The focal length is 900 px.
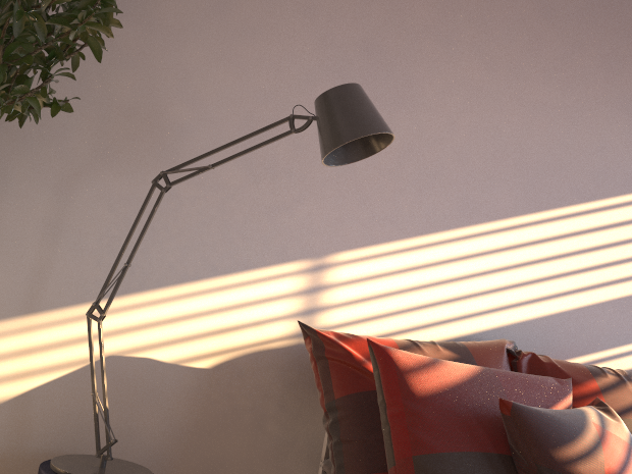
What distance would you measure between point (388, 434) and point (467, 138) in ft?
3.79

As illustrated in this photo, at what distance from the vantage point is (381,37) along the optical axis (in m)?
2.97

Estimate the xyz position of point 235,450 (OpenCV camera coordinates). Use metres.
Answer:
(-0.25, 0.67, 2.82)

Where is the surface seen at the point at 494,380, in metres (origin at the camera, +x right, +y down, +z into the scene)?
(0.50, 0.40, 2.51)

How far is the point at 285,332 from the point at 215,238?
0.38m

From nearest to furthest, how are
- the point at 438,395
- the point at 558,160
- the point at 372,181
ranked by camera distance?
the point at 438,395, the point at 372,181, the point at 558,160

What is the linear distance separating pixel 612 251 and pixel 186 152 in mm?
1548

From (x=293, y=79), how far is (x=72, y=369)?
44.4 inches

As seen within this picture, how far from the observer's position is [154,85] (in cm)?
275

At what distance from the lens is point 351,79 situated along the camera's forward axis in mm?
2937

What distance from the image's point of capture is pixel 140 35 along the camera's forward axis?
2.73m

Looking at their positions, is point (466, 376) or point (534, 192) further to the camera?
point (534, 192)

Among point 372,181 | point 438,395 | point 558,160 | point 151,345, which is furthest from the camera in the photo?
point 558,160

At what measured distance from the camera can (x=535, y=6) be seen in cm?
314

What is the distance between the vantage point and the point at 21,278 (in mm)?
2625

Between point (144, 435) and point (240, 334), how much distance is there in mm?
429

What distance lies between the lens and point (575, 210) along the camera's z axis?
319cm

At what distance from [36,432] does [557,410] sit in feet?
4.92

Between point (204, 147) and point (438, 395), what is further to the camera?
point (204, 147)

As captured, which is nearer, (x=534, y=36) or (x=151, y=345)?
(x=151, y=345)

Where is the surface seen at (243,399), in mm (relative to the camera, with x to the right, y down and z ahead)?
(-231, 513, 2826)

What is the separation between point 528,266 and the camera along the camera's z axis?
3133mm

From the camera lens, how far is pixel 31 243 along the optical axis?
2.63m
